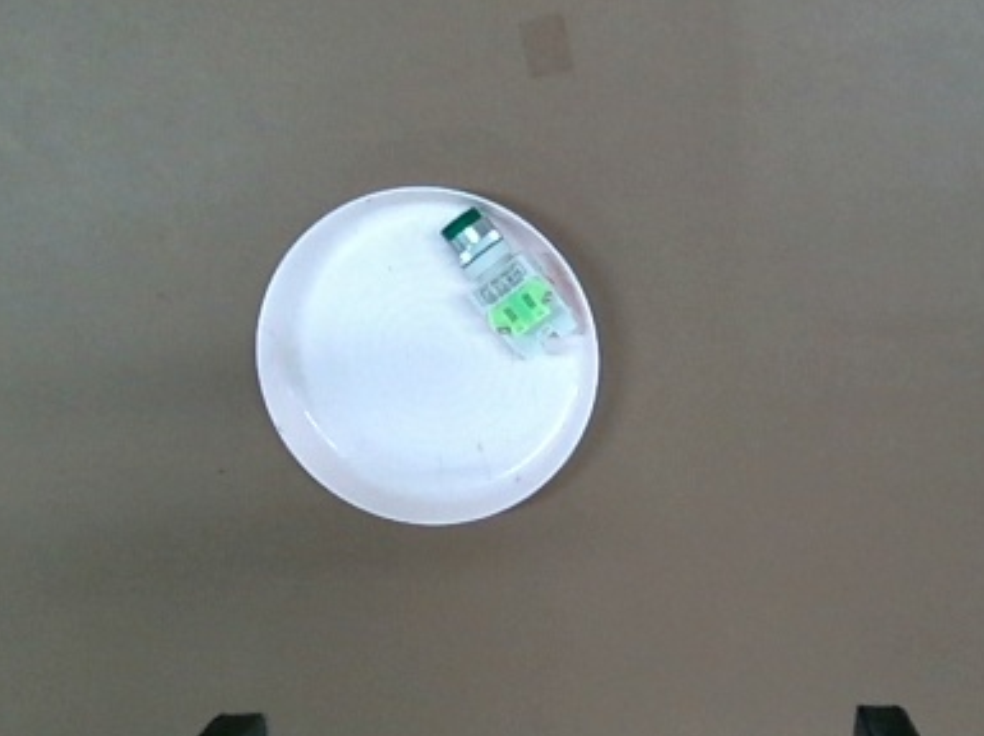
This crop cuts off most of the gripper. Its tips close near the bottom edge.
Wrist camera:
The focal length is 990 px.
<question>How far the fingers are from the white plate located at <399, 397>?</question>
<answer>41.1 cm.</answer>
